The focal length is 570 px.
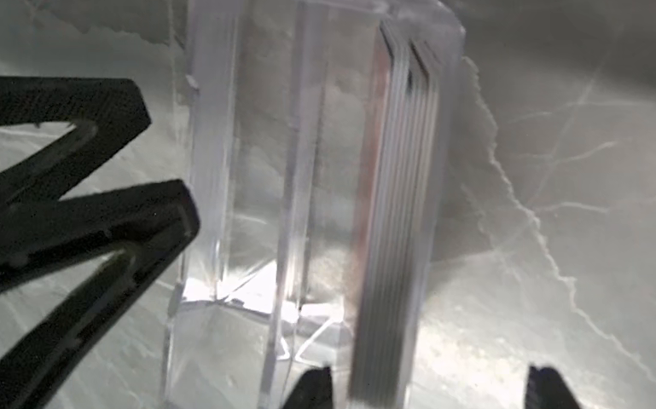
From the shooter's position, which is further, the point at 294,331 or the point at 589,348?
the point at 294,331

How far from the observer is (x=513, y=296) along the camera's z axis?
0.545 feet

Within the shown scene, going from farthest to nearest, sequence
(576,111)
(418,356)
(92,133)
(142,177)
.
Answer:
(142,177) → (418,356) → (92,133) → (576,111)

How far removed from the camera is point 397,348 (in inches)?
4.21

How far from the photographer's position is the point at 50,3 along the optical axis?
20.6 centimetres

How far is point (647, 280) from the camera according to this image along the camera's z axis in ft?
0.489

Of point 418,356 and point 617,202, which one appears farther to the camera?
point 418,356

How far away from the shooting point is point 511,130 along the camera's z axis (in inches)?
5.99

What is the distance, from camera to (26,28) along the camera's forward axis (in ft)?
0.700

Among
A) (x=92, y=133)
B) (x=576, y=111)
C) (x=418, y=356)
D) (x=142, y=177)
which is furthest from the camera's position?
(x=142, y=177)

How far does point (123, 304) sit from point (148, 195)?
0.026 meters

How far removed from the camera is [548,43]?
0.141 meters

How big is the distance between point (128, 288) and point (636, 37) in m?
0.132

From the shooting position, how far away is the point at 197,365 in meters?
0.221

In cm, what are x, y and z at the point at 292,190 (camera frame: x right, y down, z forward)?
(-0.9, -0.5, 18.4)

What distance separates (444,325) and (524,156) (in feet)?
0.177

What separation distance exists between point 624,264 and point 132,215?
0.395 feet

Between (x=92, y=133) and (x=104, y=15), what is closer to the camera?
(x=92, y=133)

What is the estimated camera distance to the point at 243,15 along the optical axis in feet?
0.573

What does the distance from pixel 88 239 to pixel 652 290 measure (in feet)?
0.441

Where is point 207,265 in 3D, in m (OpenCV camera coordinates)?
(-0.037, 0.017, 0.207)

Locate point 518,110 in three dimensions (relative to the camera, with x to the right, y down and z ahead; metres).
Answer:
(0.052, -0.024, 0.149)
